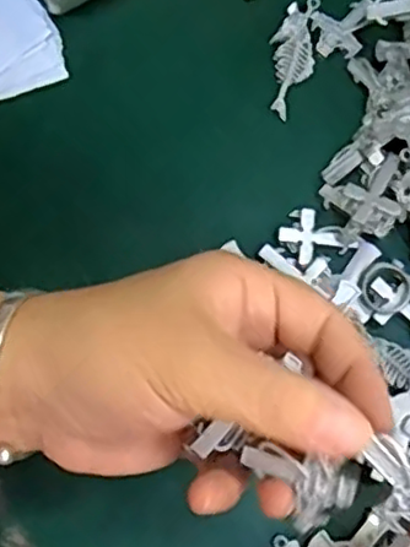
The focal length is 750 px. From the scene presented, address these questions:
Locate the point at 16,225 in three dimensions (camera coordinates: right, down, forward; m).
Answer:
(-0.080, -0.021, 0.322)

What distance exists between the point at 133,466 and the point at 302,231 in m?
0.13

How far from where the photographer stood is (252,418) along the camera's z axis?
0.686 feet

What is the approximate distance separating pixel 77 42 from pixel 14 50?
29 millimetres

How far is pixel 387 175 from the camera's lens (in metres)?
0.32

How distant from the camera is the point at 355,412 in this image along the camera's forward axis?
213mm

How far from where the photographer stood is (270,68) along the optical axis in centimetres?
34.4

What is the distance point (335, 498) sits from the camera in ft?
0.72

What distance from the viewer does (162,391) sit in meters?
0.21

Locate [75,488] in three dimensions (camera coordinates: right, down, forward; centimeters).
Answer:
(-5.4, 8.9, 31.2)

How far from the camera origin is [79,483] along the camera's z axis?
312mm

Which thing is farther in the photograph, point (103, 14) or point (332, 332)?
point (103, 14)

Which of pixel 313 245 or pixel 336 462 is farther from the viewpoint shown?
pixel 313 245

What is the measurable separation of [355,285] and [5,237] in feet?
0.49

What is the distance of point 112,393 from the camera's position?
0.22 metres

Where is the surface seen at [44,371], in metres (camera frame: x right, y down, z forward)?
(-0.048, 0.029, 0.224)

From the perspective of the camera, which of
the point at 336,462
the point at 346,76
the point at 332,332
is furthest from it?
the point at 346,76

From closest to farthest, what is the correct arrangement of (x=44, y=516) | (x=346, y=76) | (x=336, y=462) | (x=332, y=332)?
(x=336, y=462)
(x=332, y=332)
(x=44, y=516)
(x=346, y=76)

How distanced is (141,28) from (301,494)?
229 millimetres

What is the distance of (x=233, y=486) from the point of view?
238mm

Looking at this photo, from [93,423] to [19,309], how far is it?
0.04 metres

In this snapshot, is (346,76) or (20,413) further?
(346,76)

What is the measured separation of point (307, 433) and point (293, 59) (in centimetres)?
19.4
